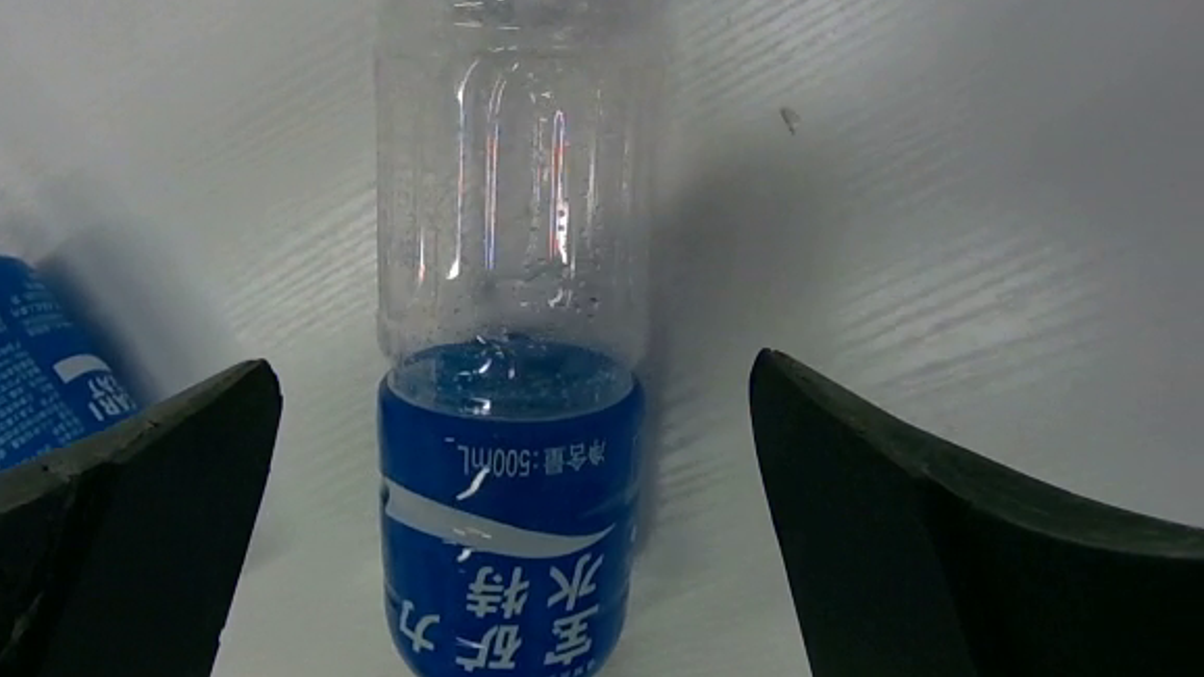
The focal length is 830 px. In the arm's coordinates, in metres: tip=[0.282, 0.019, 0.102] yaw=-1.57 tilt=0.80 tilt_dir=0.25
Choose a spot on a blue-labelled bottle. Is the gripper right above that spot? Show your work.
Blue-labelled bottle: pixel (517, 57)
Going straight down, the gripper lands at: (596, 309)
Error right in the image ≈ -0.020 m
Error up in the image ≈ 0.068 m
Image right, in the arm's axes = (cos(yaw), sin(yaw)) = (cos(-1.57), sin(-1.57)) = (0.001, -1.000)
Image up, in the arm's axes = (-sin(yaw), cos(yaw)) = (1.000, 0.001)
Move = error right × image right + error up × image up = -0.020 × (0.001, -1.000) + 0.068 × (1.000, 0.001) = (0.068, 0.020) m
Goal = tip + move = (0.282, 0.019) + (0.068, 0.020) = (0.350, 0.039) m
Length of the move = √(0.068² + 0.020²) = 0.071 m
Lined up (within 0.02 m)? 0.071 ≥ 0.02, so no
